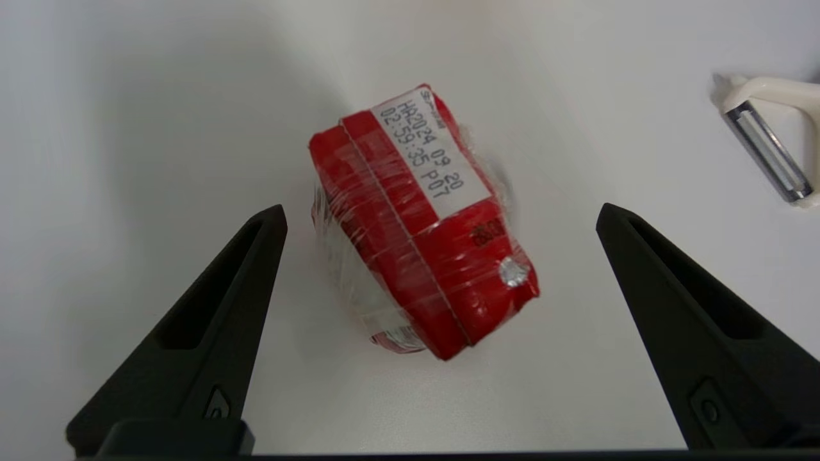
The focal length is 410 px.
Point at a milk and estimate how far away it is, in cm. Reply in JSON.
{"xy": [420, 221], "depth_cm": 7.1}
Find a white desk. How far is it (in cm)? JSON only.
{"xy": [161, 97], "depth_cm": 16.0}
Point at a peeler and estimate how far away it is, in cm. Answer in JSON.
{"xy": [772, 137], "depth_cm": 19.0}
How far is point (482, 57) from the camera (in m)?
0.19
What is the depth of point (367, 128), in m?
0.08
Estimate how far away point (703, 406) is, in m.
0.08
